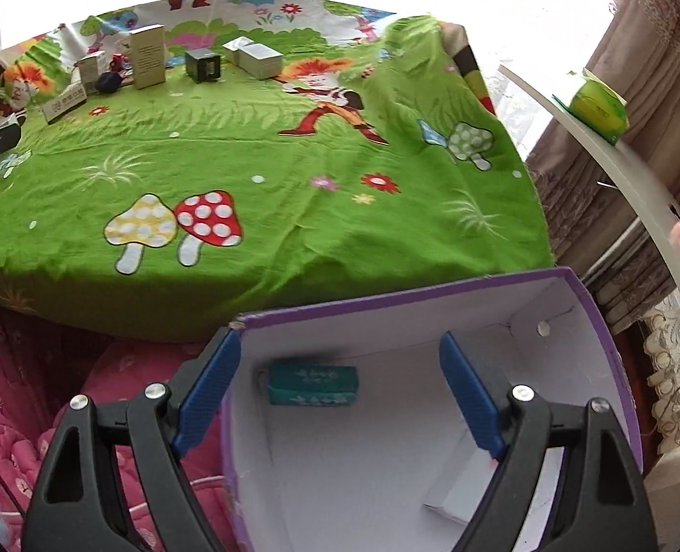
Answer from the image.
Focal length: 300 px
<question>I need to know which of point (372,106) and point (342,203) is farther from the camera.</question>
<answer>point (372,106)</answer>
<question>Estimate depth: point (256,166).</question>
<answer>around 24.2 centimeters</answer>
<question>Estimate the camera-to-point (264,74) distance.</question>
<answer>around 36.1 centimeters</answer>
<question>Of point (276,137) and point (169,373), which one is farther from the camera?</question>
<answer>point (276,137)</answer>
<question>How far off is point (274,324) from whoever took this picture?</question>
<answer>around 16.3 centimeters</answer>
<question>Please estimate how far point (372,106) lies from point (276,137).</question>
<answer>around 15.4 centimeters</answer>
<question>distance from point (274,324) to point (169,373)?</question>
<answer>around 10.3 centimeters</answer>
